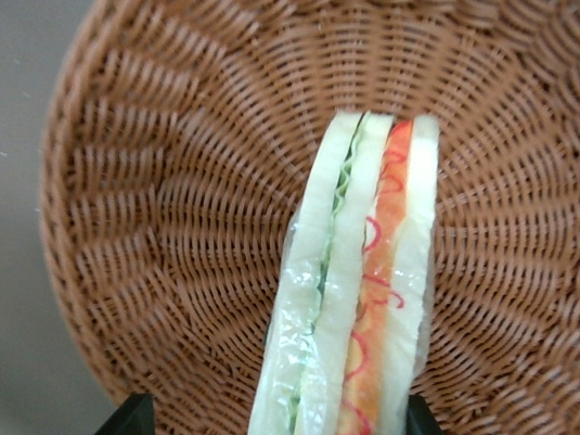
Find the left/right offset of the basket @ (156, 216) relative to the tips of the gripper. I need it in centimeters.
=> 7 centimeters left
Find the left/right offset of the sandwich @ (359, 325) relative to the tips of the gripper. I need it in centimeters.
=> 3 centimeters right
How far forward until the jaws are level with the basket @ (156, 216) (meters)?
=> Around 0.08 meters
